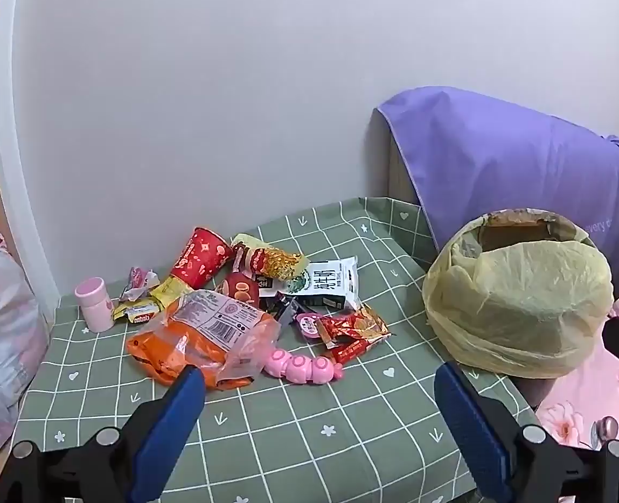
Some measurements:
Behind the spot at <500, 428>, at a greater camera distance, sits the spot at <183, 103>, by 13.8 inches.
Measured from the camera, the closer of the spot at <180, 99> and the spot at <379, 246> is the spot at <180, 99>.
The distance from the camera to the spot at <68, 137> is 14.5 inches.
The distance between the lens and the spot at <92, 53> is 13.0 inches.
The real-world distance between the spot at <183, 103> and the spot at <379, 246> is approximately 14.5 inches.
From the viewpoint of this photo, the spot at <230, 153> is 18.8 inches away.
